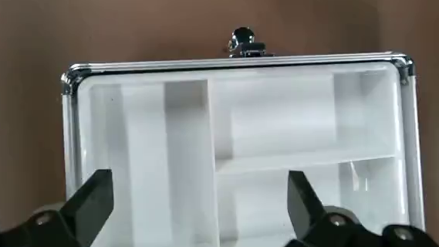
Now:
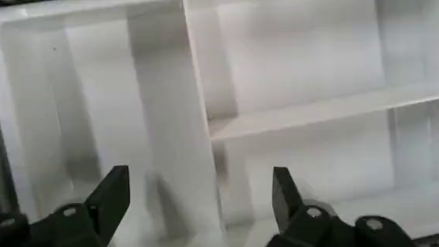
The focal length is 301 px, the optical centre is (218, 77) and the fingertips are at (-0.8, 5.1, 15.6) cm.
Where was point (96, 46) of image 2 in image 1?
[140, 102]
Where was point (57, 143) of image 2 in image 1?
[105, 161]
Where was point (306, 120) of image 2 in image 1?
[282, 166]
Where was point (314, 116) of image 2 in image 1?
[286, 164]
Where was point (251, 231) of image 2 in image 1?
[235, 246]
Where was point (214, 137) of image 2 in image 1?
[218, 172]
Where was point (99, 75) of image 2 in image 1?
[140, 121]
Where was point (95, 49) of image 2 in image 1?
[140, 103]
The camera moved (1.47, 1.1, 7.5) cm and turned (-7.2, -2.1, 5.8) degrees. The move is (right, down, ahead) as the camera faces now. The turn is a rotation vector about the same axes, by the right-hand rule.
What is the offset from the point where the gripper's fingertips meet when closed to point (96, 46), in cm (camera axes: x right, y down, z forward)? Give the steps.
In image 1: (140, 102)
Lens distortion: small
Corrected for the turn = (140, 102) rotated by (7.2, 2.1, -5.8) degrees = (153, 71)
Shift in x = 153 - 96 = 57 px
Pixels from centre = 153 - 218 = -65 px
Depth = (focal length * move right - pixels from centre * move ahead) / shift = (301 * 1.47 - (-65) * 7.5) / 57 = (442.47 - (-487.5)) / 57 = 929.97 / 57 = 16.3 cm
Right of the camera = (x - centre x) * depth / focal length = (96 - 218) * 16.3 / 301 = -6.6 cm
Down from the camera = (y - centre y) * depth / focal length = (46 - 77) * 16.3 / 301 = -1.7 cm
Offset = (right, down, depth) - fingertips = (-6.6, -1.7, 16.3) - (-0.8, 5.1, 15.6) = (-5.8, -6.8, 0.7) cm
Between the fingers? no
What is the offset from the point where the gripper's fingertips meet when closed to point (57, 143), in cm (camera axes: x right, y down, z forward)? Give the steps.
In image 1: (105, 161)
Lens distortion: small
Corrected for the turn = (105, 161) rotated by (7.2, 2.1, -5.8) degrees = (127, 131)
Shift in x = 127 - 57 = 70 px
Pixels from centre = 127 - 218 = -91 px
Depth = (focal length * move right - pixels from centre * move ahead) / shift = (301 * 1.47 - (-91) * 7.5) / 70 = (442.47 - (-682.5)) / 70 = 1124.97 / 70 = 16.1 cm
Right of the camera = (x - centre x) * depth / focal length = (57 - 218) * 16.1 / 301 = -8.6 cm
Down from the camera = (y - centre y) * depth / focal length = (143 - 77) * 16.1 / 301 = 3.5 cm
Offset = (right, down, depth) - fingertips = (-8.6, 3.5, 16.1) - (-0.8, 5.1, 15.6) = (-7.8, -1.6, 0.5) cm
Between the fingers? no
